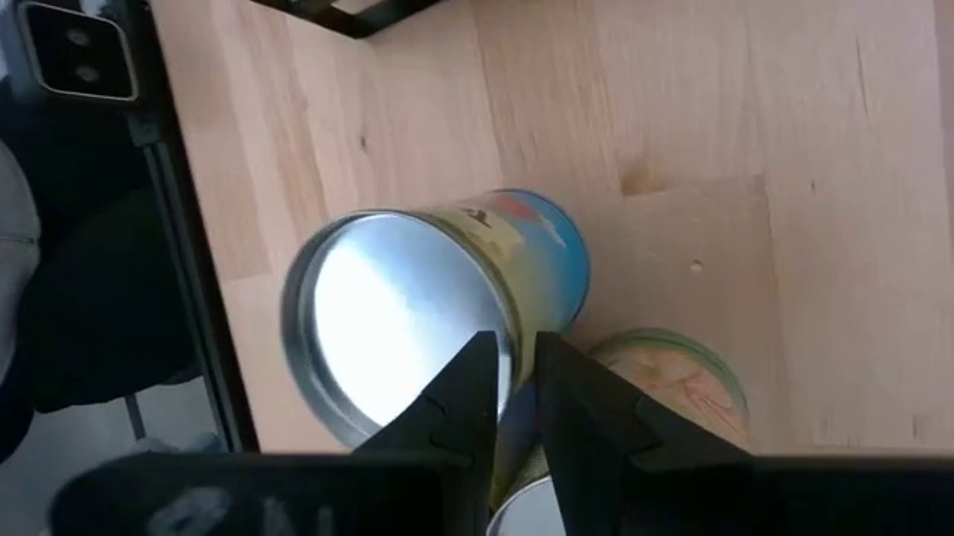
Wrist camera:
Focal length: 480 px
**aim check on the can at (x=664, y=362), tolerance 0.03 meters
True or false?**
False

